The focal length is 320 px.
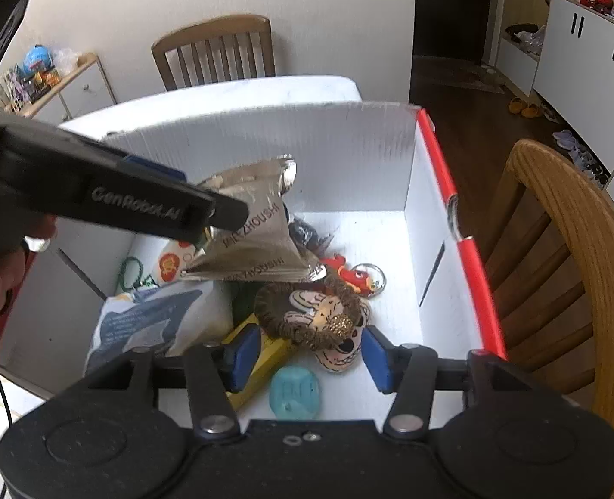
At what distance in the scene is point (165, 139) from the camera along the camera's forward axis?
237 millimetres

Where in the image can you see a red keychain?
[354,275]

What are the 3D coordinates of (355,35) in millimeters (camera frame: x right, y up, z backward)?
(177, 805, -1001)

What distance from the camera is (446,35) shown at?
2108 mm

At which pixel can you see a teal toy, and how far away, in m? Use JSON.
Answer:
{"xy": [296, 394], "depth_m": 0.183}

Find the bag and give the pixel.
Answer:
[255,230]

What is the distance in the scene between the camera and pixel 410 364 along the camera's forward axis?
3.29 inches

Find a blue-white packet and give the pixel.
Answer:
(156,320)

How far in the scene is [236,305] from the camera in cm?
20.8

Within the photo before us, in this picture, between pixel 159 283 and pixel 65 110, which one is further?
pixel 65 110

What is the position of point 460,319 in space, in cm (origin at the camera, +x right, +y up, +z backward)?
(7.2, -3.2, -13.6)

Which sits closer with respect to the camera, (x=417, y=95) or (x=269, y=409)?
(x=269, y=409)

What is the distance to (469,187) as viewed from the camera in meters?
1.367

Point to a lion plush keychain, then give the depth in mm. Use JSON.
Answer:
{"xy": [320, 312], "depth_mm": 191}

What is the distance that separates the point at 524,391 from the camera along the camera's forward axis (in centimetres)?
6.5

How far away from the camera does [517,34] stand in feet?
5.617

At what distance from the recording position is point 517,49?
68.49 inches

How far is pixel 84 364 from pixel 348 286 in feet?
0.740

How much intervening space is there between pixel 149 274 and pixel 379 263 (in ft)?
0.674

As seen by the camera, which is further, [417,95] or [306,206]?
[417,95]

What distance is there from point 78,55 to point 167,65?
47.8 centimetres

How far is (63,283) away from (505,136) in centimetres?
214.6
